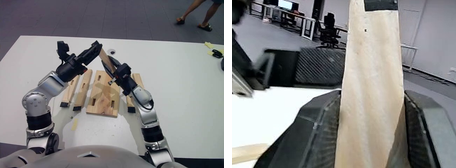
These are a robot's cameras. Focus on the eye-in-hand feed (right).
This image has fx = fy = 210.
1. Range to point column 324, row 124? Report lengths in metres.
The depth is 0.07m.
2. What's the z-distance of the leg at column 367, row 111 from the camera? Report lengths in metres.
I'd say 0.09m.
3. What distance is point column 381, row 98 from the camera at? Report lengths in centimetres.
I'd say 9cm.
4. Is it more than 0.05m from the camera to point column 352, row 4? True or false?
True.
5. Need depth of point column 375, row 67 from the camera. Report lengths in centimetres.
It's 10cm away.
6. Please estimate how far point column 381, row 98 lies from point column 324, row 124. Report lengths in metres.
About 0.03m.
